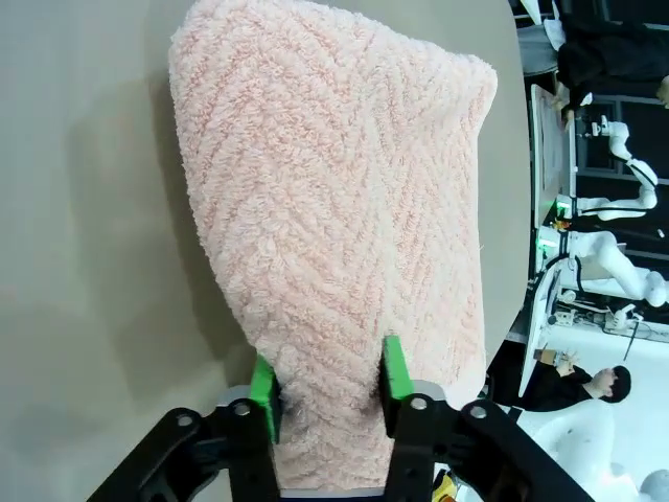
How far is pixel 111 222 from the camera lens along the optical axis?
0.111 metres

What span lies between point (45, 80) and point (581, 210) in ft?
7.975

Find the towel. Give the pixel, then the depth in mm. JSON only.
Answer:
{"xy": [335, 209], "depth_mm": 124}

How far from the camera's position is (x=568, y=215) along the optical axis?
6.363ft

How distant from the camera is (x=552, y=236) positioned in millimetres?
1491

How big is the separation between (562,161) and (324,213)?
99.57 inches

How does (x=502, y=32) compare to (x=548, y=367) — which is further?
(x=548, y=367)

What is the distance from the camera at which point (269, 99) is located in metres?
0.108

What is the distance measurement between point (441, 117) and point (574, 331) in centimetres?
459.8

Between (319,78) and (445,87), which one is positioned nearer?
(319,78)

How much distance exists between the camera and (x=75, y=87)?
92 millimetres

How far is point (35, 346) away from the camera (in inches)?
3.60

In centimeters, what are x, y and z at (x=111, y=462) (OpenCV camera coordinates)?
(-8.5, 7.9, 11.3)

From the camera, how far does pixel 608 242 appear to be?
4.547 feet

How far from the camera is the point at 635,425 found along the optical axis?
7.200 ft

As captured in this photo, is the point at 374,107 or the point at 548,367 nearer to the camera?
the point at 374,107

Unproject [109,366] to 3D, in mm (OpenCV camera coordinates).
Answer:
(-79, 38, 113)

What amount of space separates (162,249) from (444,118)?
5.23 inches
